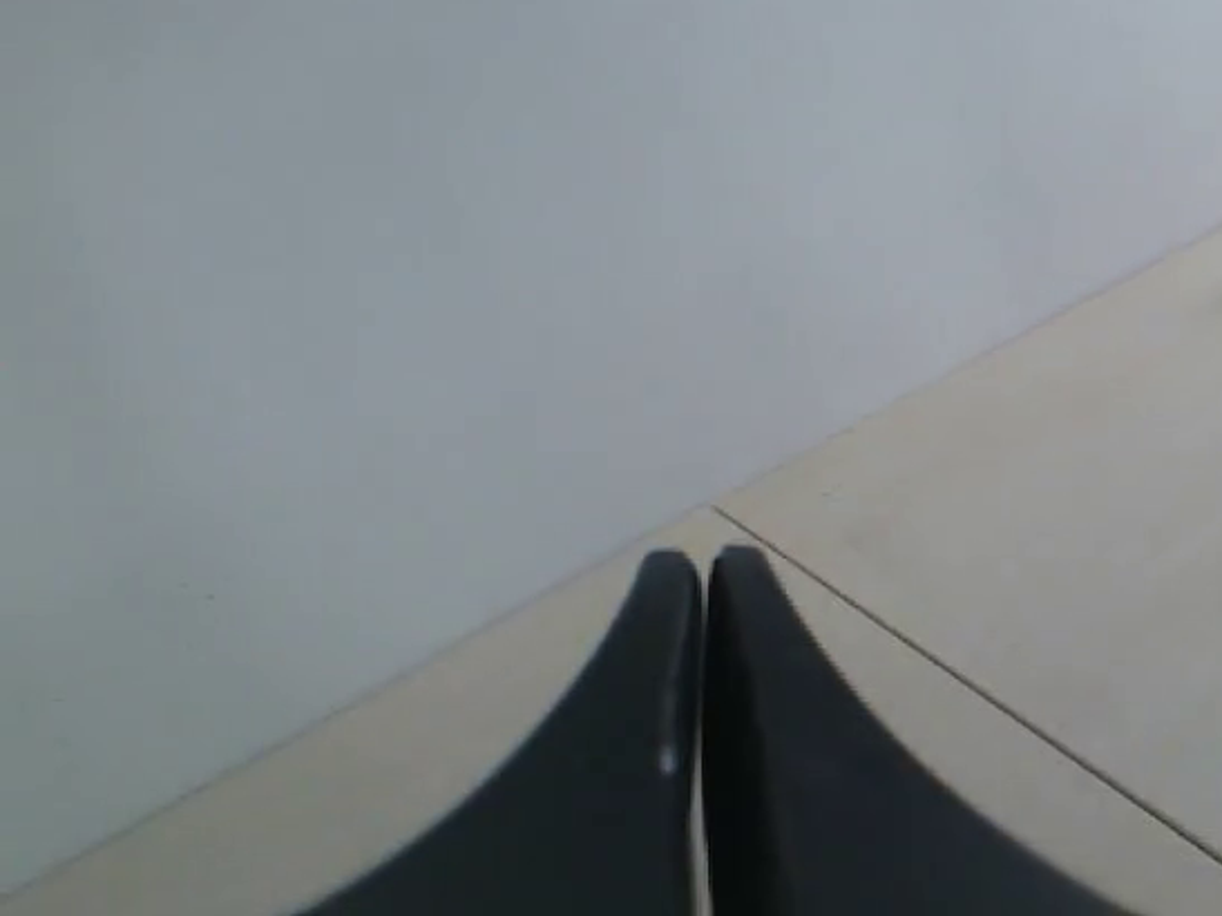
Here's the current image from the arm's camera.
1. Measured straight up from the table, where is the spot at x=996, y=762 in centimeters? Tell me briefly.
Measured up from the table, the spot at x=996, y=762 is at 0.0 cm.
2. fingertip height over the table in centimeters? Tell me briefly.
The fingertips are 37.3 cm off the table.
